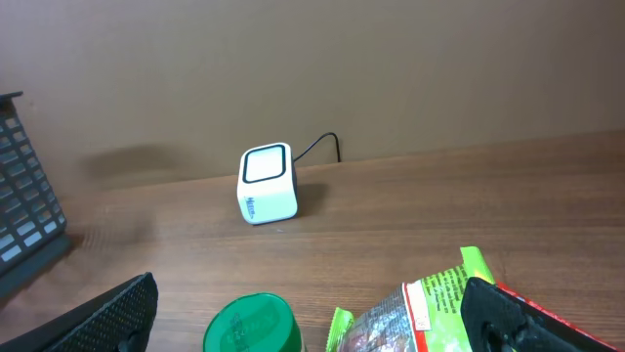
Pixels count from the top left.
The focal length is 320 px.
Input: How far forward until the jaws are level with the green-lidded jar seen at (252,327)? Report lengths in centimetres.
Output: 8.5 cm
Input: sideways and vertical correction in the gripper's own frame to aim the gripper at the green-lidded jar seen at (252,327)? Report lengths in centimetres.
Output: left 4.0 cm and down 11.8 cm
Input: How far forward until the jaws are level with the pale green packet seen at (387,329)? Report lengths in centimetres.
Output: 9.7 cm
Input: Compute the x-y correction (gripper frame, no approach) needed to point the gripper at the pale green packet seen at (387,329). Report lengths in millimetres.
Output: right 58 mm and down 133 mm
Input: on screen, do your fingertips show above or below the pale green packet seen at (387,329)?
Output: above
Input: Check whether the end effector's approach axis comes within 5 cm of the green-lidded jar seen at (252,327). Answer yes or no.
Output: no
